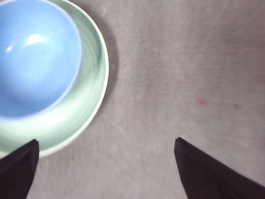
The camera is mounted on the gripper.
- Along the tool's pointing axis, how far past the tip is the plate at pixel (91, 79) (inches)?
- Close to 6.7 inches.
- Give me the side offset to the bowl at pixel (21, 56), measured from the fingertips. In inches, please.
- 4.4 inches left.
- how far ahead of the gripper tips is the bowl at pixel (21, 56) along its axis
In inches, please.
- 8.0 inches more.
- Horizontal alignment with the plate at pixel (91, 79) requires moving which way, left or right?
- That's left.
